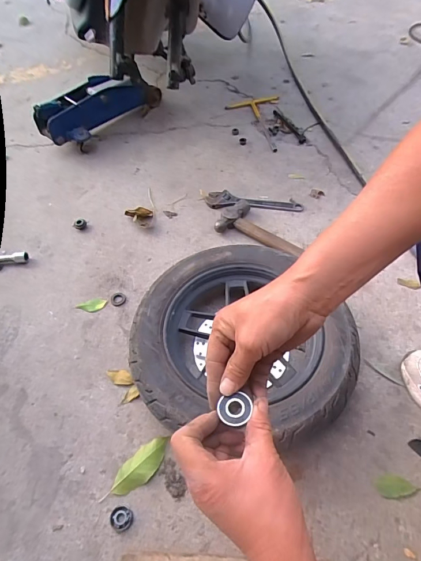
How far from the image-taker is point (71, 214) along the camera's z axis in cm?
88.7

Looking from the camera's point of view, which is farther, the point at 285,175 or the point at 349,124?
the point at 349,124

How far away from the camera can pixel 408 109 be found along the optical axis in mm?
1042

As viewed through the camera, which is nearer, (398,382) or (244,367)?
(244,367)

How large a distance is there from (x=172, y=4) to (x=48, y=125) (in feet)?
1.449

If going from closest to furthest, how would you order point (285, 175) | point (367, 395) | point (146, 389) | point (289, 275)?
point (289, 275), point (146, 389), point (367, 395), point (285, 175)

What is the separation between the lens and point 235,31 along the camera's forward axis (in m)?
1.163

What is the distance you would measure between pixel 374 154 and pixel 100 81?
0.785 metres

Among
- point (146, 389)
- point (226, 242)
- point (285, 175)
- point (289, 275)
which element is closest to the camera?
point (289, 275)

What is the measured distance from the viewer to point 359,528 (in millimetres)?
499

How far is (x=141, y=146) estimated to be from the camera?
39.78 inches

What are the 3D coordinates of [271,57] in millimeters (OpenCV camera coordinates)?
(213, -781, 1227)

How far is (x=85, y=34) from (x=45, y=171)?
0.369 meters

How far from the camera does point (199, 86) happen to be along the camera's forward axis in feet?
3.833

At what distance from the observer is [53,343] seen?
0.685 meters

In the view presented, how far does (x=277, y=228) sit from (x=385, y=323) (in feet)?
1.029

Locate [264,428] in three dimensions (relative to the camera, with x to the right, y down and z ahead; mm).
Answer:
(45, 124, 293)

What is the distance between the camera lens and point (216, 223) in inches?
31.96

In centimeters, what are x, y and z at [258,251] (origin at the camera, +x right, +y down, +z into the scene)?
(9.4, -5.7, 68.2)

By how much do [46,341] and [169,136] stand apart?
26.73 inches

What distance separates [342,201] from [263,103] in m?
0.459

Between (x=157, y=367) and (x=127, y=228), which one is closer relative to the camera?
(x=157, y=367)

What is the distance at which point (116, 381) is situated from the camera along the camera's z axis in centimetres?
63.0
